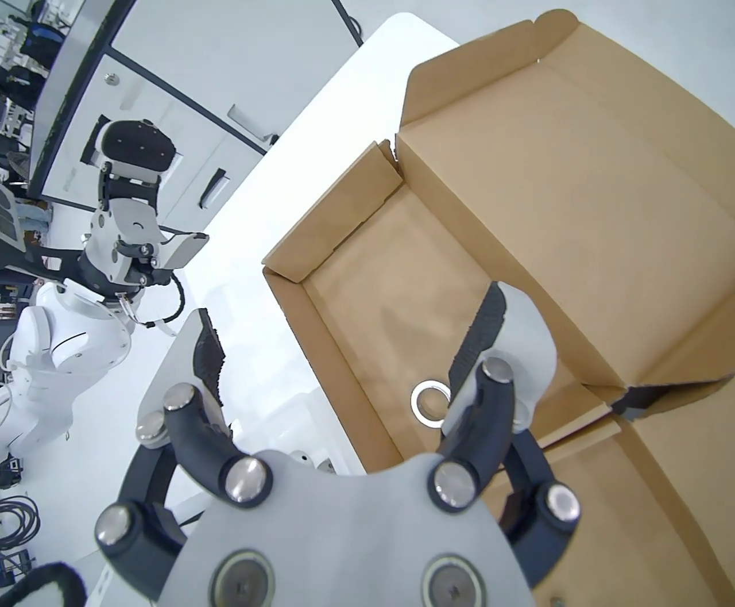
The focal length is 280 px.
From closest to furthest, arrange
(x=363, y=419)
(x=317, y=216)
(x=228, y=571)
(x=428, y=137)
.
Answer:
(x=228, y=571)
(x=428, y=137)
(x=363, y=419)
(x=317, y=216)

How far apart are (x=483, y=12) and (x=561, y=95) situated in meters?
1.08

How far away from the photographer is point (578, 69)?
280 mm

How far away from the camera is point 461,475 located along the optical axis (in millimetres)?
55

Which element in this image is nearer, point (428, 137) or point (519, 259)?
point (519, 259)

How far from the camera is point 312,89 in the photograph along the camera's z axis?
65.6 cm

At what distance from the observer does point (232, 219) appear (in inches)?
19.89

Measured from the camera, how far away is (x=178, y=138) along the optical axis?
59.4 cm

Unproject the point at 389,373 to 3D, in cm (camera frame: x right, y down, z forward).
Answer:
(4.4, 9.8, 33.2)

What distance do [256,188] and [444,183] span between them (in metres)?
0.34

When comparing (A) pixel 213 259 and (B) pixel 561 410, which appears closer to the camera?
(B) pixel 561 410

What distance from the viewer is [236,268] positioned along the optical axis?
0.49 metres

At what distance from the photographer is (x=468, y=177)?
25.6 centimetres

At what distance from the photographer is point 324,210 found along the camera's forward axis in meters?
0.34

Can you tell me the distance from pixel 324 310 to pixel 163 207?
23.47 inches

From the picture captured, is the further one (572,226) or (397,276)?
(397,276)

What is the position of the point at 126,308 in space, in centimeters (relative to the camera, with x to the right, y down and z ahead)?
(-22.6, 1.6, 27.5)

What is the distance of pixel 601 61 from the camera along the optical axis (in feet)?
0.87

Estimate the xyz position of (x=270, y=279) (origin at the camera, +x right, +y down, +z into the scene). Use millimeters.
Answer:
(-107, -17, 365)

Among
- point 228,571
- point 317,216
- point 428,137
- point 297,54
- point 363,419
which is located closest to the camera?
point 228,571

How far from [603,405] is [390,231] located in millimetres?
266

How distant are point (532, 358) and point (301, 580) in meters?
0.08

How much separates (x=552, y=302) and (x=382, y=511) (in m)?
0.23
